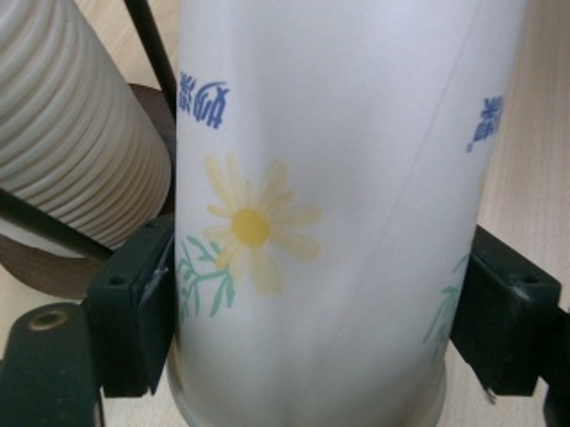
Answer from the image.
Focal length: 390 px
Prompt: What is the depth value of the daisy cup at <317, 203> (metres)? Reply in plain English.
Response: In camera coordinates, the daisy cup at <317, 203> has a depth of 0.047m.

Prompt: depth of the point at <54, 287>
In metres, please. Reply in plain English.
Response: The point at <54, 287> has a depth from the camera of 0.156m.

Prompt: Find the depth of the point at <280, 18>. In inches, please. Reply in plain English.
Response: From the lens, the point at <280, 18> is about 1.6in away.

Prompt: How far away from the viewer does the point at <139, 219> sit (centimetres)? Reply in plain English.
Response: Looking through the camera, the point at <139, 219> is about 15.6cm away.

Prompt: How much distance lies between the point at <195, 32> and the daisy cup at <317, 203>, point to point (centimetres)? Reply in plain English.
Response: Going straight from the point at <195, 32> to the daisy cup at <317, 203> covers 2.7cm.

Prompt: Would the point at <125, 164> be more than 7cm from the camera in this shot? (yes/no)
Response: Yes

